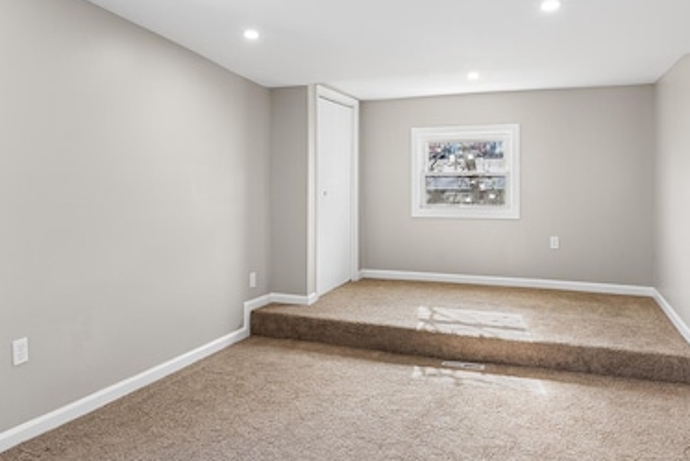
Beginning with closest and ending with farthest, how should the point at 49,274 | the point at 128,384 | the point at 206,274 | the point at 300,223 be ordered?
the point at 49,274 < the point at 128,384 < the point at 206,274 < the point at 300,223

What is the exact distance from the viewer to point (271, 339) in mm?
4432

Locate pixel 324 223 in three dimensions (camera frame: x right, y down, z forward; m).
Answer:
(-0.20, -0.08, 5.15)

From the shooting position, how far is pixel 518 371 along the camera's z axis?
3.73m

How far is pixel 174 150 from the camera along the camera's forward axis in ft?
11.6

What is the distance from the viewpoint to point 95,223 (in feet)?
9.66

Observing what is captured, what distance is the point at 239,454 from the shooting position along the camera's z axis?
2584 millimetres

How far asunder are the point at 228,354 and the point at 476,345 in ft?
5.87

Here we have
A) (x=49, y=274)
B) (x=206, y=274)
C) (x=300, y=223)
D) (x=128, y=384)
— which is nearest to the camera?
(x=49, y=274)

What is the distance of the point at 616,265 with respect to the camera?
5.23 metres

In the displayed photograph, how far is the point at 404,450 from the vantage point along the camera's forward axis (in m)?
2.64

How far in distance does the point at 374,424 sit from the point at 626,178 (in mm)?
3668

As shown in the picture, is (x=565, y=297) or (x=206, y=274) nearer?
(x=206, y=274)

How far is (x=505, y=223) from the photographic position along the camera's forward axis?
553 centimetres

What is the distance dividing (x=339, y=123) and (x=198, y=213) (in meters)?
2.14

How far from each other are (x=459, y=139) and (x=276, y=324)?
108 inches

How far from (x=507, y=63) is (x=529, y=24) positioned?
98cm

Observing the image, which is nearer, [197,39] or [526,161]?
[197,39]

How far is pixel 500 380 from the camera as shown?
11.7 ft

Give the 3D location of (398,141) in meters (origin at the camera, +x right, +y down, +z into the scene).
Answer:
(0.58, -0.97, 5.78)

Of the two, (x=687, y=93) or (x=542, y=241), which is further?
(x=542, y=241)

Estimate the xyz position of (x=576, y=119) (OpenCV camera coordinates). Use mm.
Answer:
(2258, -1094, 5200)

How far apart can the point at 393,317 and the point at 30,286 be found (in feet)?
8.58
